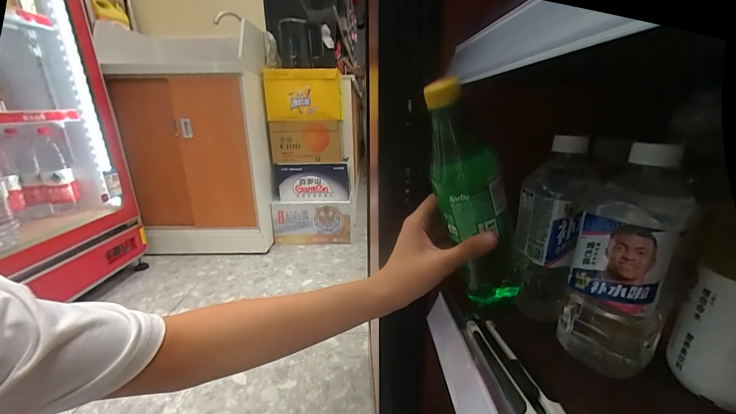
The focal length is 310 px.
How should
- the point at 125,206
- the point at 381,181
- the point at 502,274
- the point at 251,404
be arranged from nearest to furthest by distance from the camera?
the point at 502,274 → the point at 251,404 → the point at 381,181 → the point at 125,206

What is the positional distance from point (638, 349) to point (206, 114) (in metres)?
1.588

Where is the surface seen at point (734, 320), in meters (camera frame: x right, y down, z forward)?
(0.255, 0.079, 0.215)

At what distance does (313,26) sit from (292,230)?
1.181 meters

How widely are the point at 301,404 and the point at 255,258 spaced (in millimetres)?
962

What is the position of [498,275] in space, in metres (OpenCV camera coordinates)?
(0.148, 0.078, 0.351)

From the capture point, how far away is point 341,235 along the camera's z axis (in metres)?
1.635

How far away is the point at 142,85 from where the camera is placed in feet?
4.614

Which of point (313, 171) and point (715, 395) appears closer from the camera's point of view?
point (715, 395)

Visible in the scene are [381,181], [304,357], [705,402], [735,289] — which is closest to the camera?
[735,289]

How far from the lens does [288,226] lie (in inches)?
67.02

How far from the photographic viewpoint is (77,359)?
0.220 m

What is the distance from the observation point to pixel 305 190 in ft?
5.445

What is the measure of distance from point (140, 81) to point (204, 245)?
0.809m

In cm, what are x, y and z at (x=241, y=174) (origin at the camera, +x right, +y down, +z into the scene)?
(-62.9, -16.0, 153.8)

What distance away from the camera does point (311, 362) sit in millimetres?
886

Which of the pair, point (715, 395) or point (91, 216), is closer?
point (715, 395)

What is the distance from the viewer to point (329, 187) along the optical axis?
164.1cm

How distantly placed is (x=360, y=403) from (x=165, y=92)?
4.894ft

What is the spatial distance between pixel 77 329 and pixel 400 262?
25.0cm

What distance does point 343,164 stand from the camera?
162.4cm

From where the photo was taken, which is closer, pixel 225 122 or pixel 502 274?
pixel 502 274

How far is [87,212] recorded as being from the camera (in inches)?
50.27
